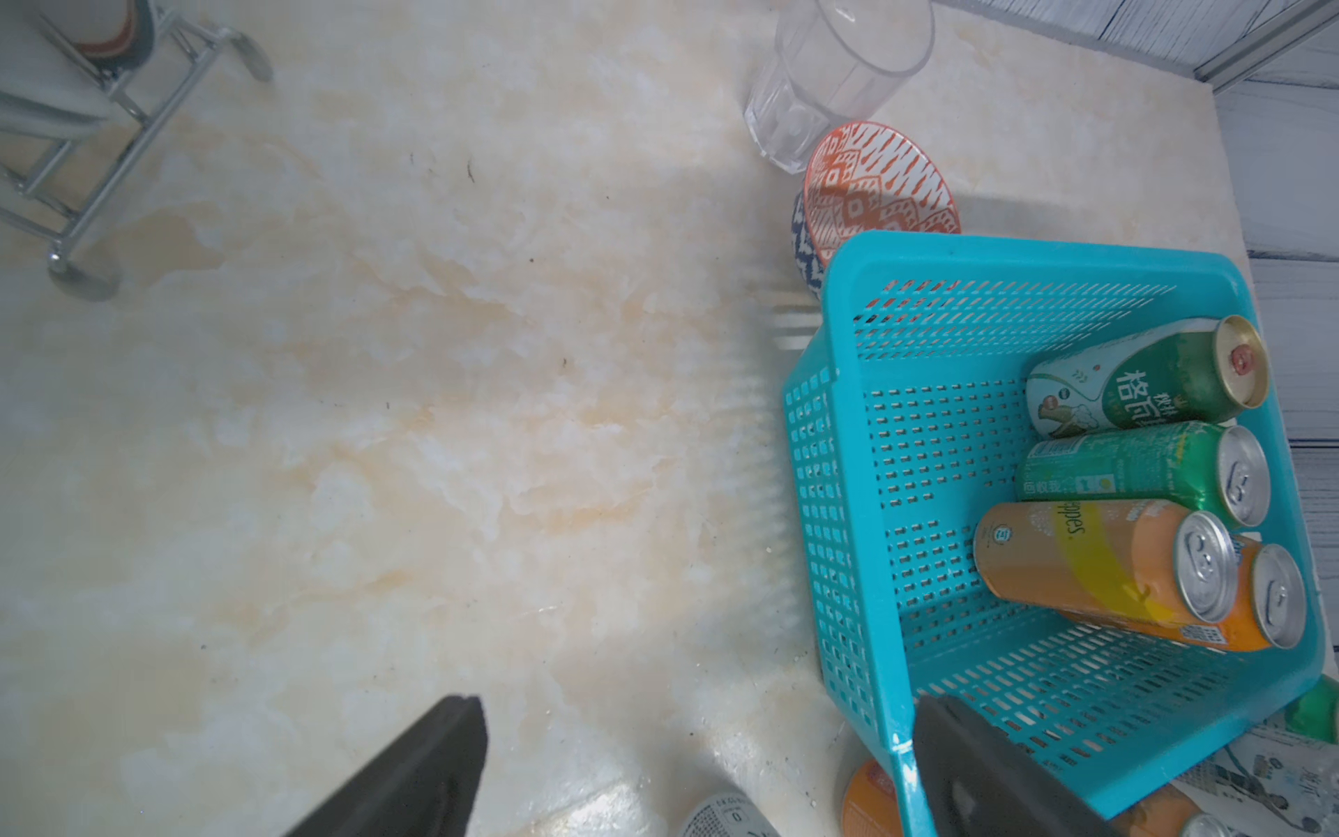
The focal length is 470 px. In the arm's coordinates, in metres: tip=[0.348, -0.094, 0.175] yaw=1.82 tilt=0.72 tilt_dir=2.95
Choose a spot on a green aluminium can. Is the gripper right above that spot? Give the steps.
Green aluminium can: at (1188, 370)
Where the gripper would land: (574, 594)
Error right in the picture ~ 0.330 m
Error up in the picture ~ 0.114 m
Picture right, in the arm's axes = (cos(yaw), sin(yaw)) = (cos(1.82), sin(1.82)) = (-0.247, 0.969)
Picture up, in the arm's axes = (-sin(yaw), cos(yaw)) = (-0.969, -0.247)
Move = error right * picture right + error up * picture up = 0.330 * (-0.247, 0.969) + 0.114 * (-0.969, -0.247) = (-0.192, 0.292) m
New position = tip + move = (0.348, -0.094) + (-0.192, 0.292) = (0.156, 0.198) m
Distance to move = sqrt((-0.192)**2 + 0.292**2) = 0.349 m
Lined up (within 0.02 m)? 0.349 >= 0.02, so no
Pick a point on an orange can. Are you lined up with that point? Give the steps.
Orange can: at (1132, 559)
Where the gripper would land: (574, 594)
Error right in the picture ~ 0.268 m
Error up in the picture ~ 0.015 m
Picture right, in the arm's axes = (cos(yaw), sin(yaw)) = (cos(1.82), sin(1.82)) = (-0.247, 0.969)
Picture up, in the arm's axes = (-sin(yaw), cos(yaw)) = (-0.969, -0.247)
Move = error right * picture right + error up * picture up = 0.268 * (-0.247, 0.969) + 0.015 * (-0.969, -0.247) = (-0.081, 0.256) m
New position = tip + move = (0.348, -0.094) + (-0.081, 0.256) = (0.267, 0.162) m
Distance to move = sqrt((-0.081)**2 + 0.256**2) = 0.269 m
Lined up (within 0.02 m)? 0.269 >= 0.02, so no
